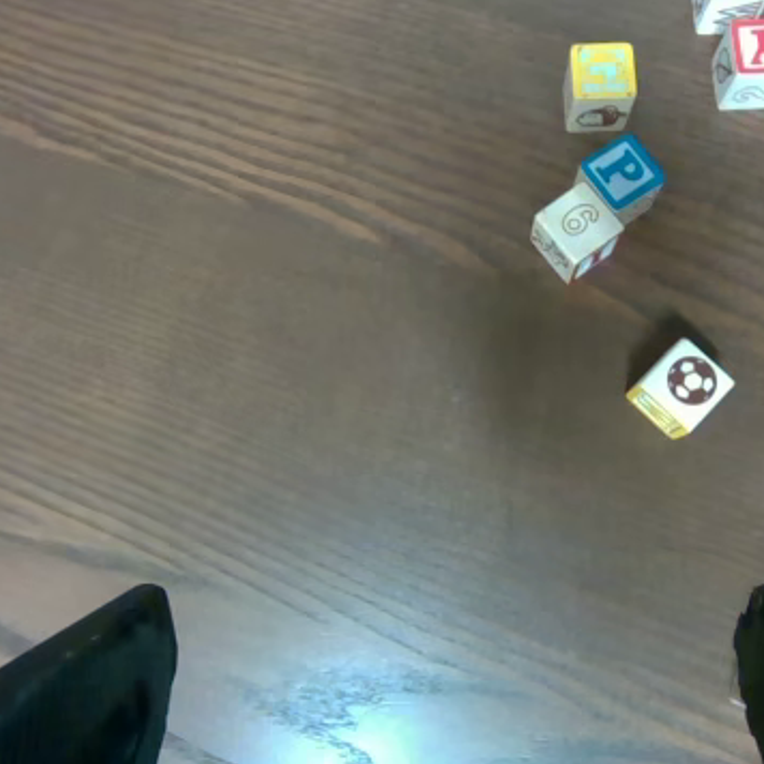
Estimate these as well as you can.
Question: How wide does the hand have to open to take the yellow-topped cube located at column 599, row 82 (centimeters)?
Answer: roughly 3.4 cm

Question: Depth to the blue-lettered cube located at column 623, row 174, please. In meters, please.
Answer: That's 0.323 m.

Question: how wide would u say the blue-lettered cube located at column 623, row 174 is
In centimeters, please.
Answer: My estimate is 3.6 cm.

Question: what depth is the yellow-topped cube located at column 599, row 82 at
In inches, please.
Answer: Depth: 13.1 in.

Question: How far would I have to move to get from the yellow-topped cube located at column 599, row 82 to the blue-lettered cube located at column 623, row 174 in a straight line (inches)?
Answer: That's roughly 2.0 in.

